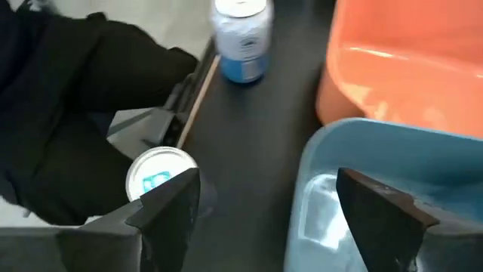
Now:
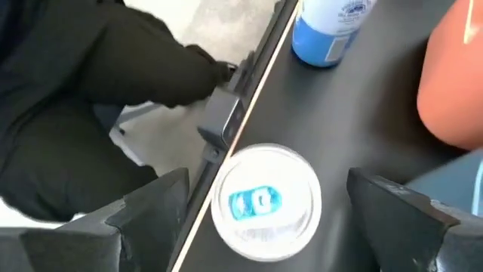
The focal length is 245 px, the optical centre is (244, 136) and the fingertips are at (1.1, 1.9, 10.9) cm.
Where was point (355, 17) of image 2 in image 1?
[252, 47]
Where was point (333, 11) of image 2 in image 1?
[235, 45]
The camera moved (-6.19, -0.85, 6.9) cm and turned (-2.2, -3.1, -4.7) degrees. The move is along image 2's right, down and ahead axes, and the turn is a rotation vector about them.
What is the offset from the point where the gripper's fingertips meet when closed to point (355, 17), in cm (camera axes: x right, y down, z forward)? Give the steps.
Match in image 1: (252, 47)
Lens distortion: small
With the camera's turn undone = (252, 47) rotated by (2.2, 3.1, 4.7) degrees = (273, 37)
Shift in x = 273 - 355 = -82 px
Pixels from centre = 273 - 244 = 29 px
Depth = (focal length · move right - pixels from centre · move ahead) / shift = (245 · (-6.19) - 29 · 6.9) / (-82) = (-1516.55 - 200.1) / (-82) = -1716.65 / (-82) = 20.9 cm
Right of the camera = (x - centre x) · depth / focal length = (355 - 244) · 20.9 / 245 = 9.5 cm
Down from the camera = (y - centre y) · depth / focal length = (17 - 136) · 20.9 / 245 = -10.2 cm
Offset = (right, down, depth) - fingertips = (9.5, -10.2, 20.9) - (1.1, 1.9, 10.9) = (8.4, -12.1, 10.0) cm
Would the fingertips close on that exact spot? no
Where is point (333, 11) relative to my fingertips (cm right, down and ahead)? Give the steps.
Match in image 1: (235, 45)
Lens distortion: small
With the camera's turn undone = (235, 45) rotated by (2.2, 3.1, 4.7) degrees = (256, 34)
Shift in x = 256 - 333 = -77 px
Pixels from centre = 256 - 244 = 12 px
Depth = (focal length · move right - pixels from centre · move ahead) / shift = (245 · (-6.19) - 12 · 6.9) / (-77) = (-1516.55 - 82.8) / (-77) = -1599.35 / (-77) = 20.8 cm
Right of the camera = (x - centre x) · depth / focal length = (333 - 244) · 20.8 / 245 = 7.6 cm
Down from the camera = (y - centre y) · depth / focal length = (11 - 136) · 20.8 / 245 = -10.6 cm
Offset = (right, down, depth) - fingertips = (7.6, -10.6, 20.8) - (1.1, 1.9, 10.9) = (6.5, -12.5, 9.9) cm
Would the fingertips close on that exact spot? no
